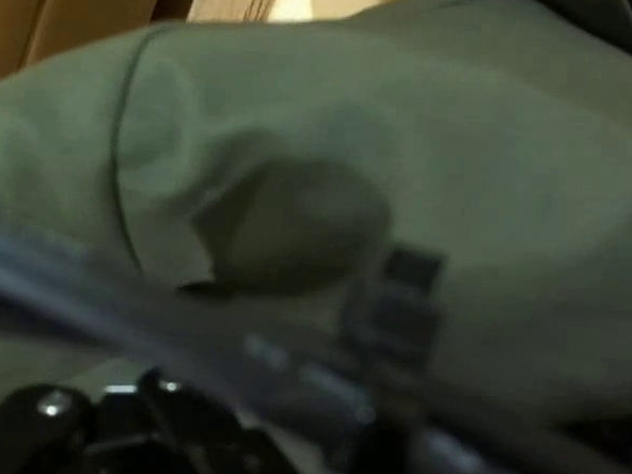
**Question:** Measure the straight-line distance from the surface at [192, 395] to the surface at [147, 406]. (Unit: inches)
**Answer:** 0.3 inches or so.

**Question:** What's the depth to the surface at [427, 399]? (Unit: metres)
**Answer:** About 0.107 metres from the camera.

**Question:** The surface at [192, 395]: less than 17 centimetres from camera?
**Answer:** Yes

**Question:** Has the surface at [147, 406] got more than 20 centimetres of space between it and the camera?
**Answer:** No

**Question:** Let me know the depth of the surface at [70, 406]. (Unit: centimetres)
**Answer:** I'd say 11.2 centimetres.

